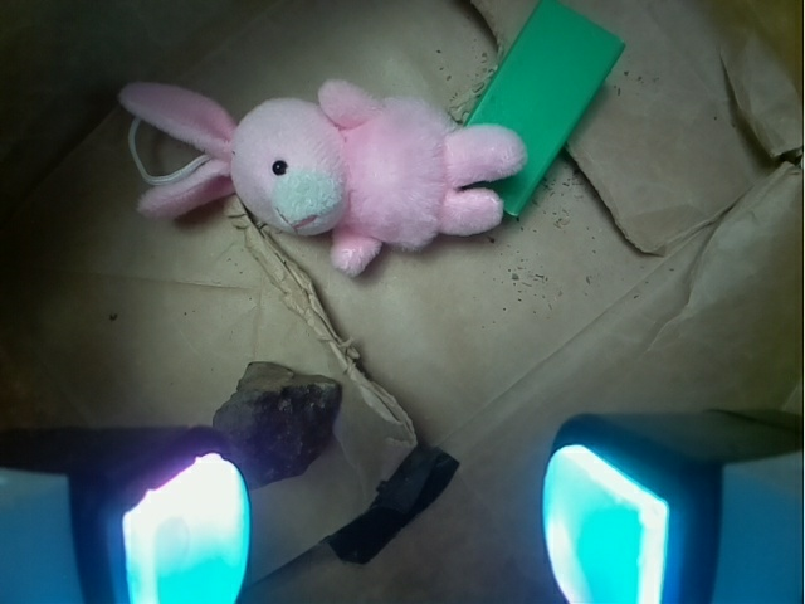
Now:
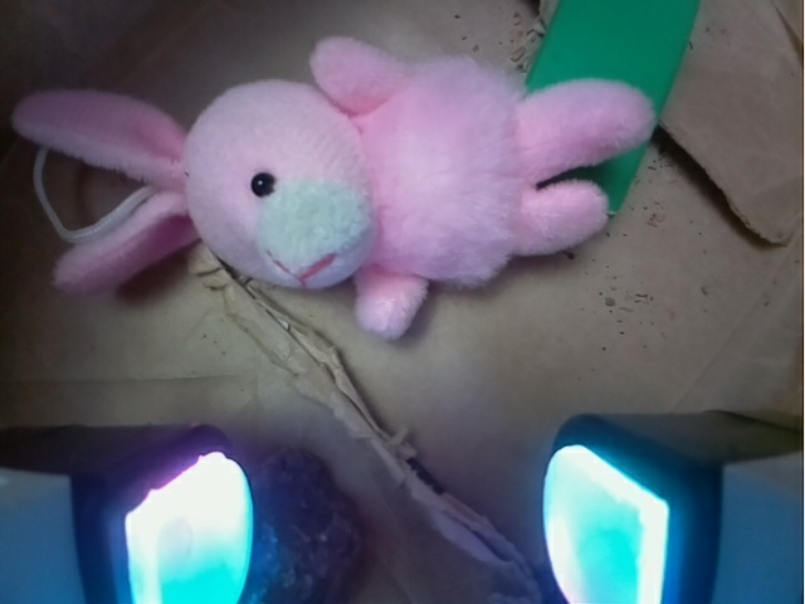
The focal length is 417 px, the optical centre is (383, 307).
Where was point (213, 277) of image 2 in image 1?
[239, 220]
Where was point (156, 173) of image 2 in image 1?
[213, 147]
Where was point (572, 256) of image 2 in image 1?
[493, 240]
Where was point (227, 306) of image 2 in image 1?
[246, 241]
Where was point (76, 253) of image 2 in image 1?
[155, 192]
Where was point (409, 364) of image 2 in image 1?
[365, 298]
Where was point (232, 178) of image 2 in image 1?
[261, 160]
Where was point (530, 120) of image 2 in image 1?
[453, 147]
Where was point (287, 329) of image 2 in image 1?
[284, 262]
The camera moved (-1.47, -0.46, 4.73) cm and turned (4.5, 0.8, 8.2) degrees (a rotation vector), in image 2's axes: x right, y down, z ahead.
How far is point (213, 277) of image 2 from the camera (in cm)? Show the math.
In image 1: (239, 220)
Lens distortion: small
Corrected for the turn = (239, 220) rotated by (-4.5, -0.8, -8.2) degrees = (226, 275)
Shift in x = 226 − 213 = 13 px
Pixels from centre = 226 − 383 = -157 px
Depth = (focal length × move right − pixels from centre × move ahead) / shift = (417 × (-1.47) − (-157) × 4.73) / 13 = (-612.99 − (-742.61)) / 13 = 129.62 / 13 = 10.0 cm
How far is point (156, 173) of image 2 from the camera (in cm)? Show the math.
In image 1: (213, 147)
Lens distortion: small
Corrected for the turn = (213, 147) rotated by (-4.5, -0.8, -8.2) degrees = (192, 208)
Shift in x = 192 − 156 = 36 px
Pixels from centre = 192 − 383 = -191 px
Depth = (focal length × move right − pixels from centre × move ahead) / shift = (417 × (-1.47) − (-191) × 4.73) / 36 = (-612.99 − (-903.43)) / 36 = 290.44 / 36 = 8.1 cm
